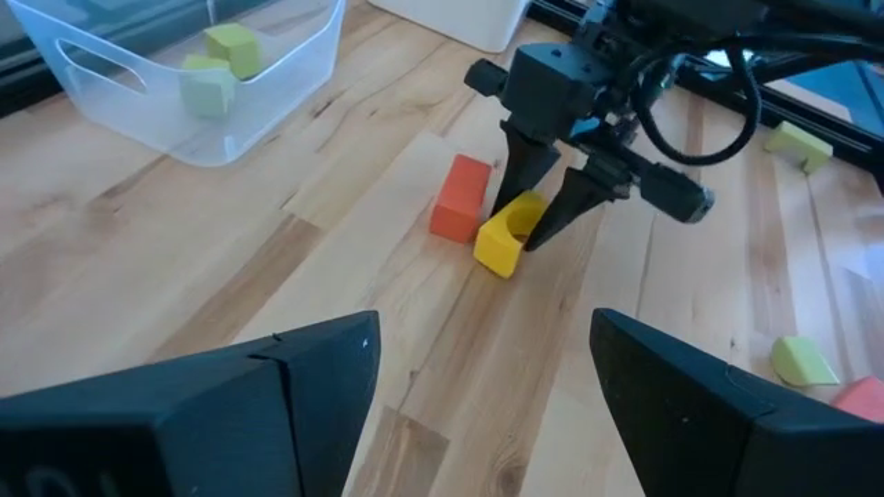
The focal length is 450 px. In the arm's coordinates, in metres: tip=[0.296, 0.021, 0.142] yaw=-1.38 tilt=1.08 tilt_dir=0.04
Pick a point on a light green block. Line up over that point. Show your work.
Light green block: at (799, 363)
Going straight down, the gripper lands at: (386, 484)
Offset right in the image: about 0.283 m
Offset up in the image: about 0.089 m
Image right, in the arm's axes = (cos(yaw), sin(yaw)) = (cos(-1.38), sin(-1.38)) = (0.190, -0.982)
Image up, in the arm's axes = (-sin(yaw), cos(yaw)) = (0.982, 0.190)
Move = offset right * image right + offset up * image up = 0.283 * (0.190, -0.982) + 0.089 * (0.982, 0.190) = (0.141, -0.261) m
New position = tip + move = (0.296, 0.021) + (0.141, -0.261) = (0.437, -0.240) m
Distance to move = sqrt(0.141^2 + (-0.261)^2) = 0.297 m
Lined up before the move (within 0.02 m)? 0.297 >= 0.02, so no
